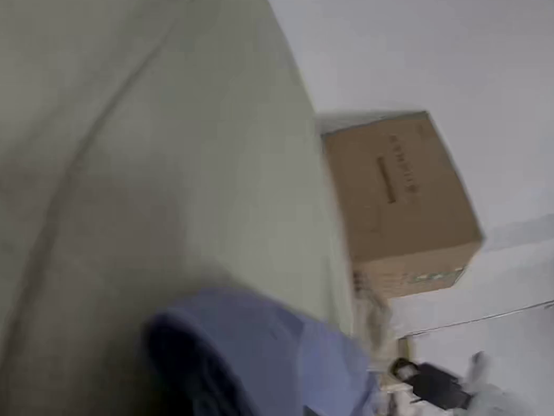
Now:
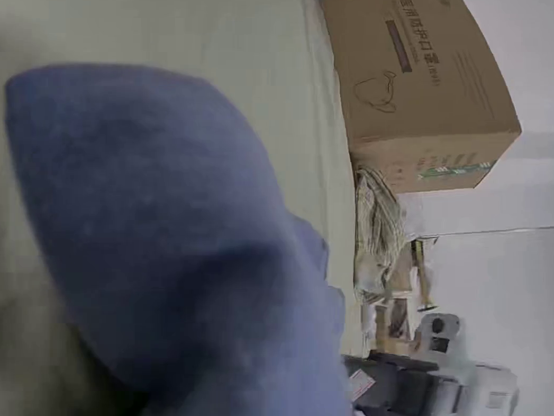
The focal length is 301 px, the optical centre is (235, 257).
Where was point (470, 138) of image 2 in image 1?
[444, 251]
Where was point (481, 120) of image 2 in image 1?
[452, 234]
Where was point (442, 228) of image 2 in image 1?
[428, 323]
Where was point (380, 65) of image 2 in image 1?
[371, 197]
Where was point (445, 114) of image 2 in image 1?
[423, 235]
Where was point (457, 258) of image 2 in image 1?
[446, 349]
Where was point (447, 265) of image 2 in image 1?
[436, 357]
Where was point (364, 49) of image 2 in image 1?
[359, 183]
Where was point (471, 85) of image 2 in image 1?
[444, 206]
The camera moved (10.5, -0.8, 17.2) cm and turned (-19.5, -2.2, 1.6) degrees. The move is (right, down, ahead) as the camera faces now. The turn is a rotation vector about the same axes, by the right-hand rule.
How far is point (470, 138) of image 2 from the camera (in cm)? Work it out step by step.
In image 1: (444, 251)
Lens distortion: too large to triangulate
Depth ≈ 57.1 cm
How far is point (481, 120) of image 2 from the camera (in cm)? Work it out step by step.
In image 1: (452, 234)
Lens distortion: too large to triangulate
Depth ≈ 53.4 cm
